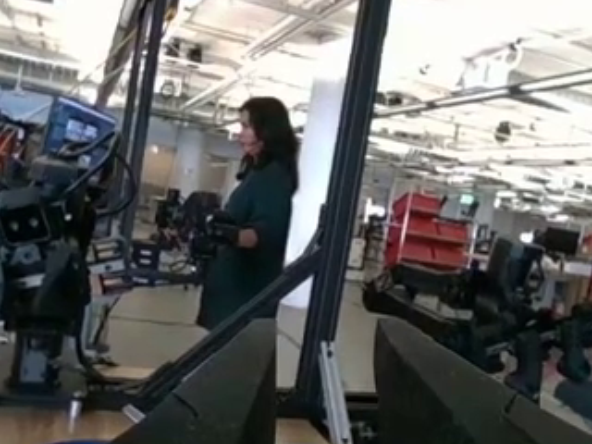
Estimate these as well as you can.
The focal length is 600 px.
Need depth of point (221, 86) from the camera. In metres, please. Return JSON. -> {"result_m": 5.12}
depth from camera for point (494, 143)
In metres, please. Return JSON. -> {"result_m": 5.14}
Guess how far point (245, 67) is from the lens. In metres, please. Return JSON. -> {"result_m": 5.14}
